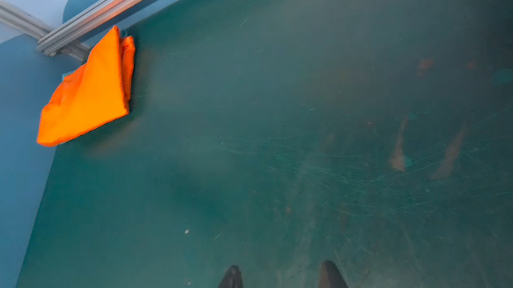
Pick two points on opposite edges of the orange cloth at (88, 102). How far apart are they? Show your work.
Actual size ≈ 26.6 cm
Edge pixels: (47, 146), (133, 57)
Size in pixels = √((133 − 47)² + (146 − 57)²) = 124 px
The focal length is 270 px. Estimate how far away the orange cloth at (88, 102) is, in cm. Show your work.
Distance from the camera = focal length × actual size / size in pixels = 270 × 26.6 / 124 = 57.9 cm
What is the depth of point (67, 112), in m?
0.593
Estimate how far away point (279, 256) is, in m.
0.314
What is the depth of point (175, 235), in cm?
40.1
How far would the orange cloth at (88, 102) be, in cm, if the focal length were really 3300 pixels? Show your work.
Distance from the camera = focal length × actual size / size in pixels = 3300 × 26.6 / 124 = 707.9 cm
